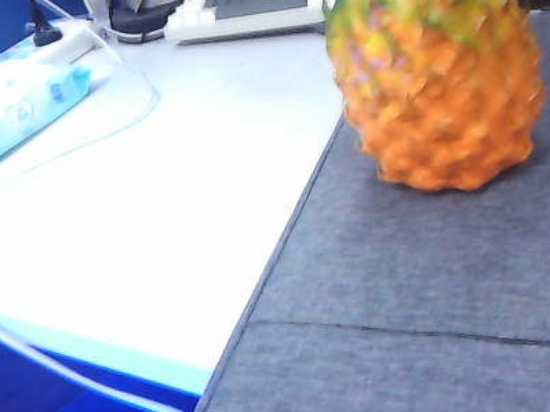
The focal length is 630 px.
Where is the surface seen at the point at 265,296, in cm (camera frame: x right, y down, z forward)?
(-0.5, 4.7, 32.3)

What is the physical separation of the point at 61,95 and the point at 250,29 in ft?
0.734

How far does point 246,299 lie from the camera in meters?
0.355

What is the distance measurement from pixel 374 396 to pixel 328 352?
3.2cm

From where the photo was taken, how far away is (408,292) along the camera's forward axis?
0.300 metres

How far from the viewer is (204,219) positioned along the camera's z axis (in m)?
0.436

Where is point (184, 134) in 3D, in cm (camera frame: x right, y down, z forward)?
(-8.2, -6.5, 55.9)

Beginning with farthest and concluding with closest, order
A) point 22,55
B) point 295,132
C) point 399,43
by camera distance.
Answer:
1. point 22,55
2. point 295,132
3. point 399,43

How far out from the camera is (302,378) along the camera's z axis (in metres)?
0.274

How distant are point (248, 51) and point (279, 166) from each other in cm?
26.8

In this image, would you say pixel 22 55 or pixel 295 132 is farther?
pixel 22 55

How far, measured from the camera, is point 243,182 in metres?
0.462

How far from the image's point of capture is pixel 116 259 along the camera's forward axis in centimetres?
42.4

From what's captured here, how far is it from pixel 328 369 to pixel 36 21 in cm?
72.8

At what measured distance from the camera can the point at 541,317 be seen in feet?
0.883

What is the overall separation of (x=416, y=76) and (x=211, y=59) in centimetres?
43.6

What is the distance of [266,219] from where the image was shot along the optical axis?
0.415 m

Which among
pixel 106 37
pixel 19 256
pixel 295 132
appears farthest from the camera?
pixel 106 37

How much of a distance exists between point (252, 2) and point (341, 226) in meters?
0.437

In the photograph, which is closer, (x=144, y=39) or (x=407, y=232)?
(x=407, y=232)

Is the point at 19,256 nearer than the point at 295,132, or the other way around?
the point at 19,256

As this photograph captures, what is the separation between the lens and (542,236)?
1.004ft

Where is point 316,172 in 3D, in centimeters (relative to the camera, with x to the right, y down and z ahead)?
(2.7, -2.2, 41.0)
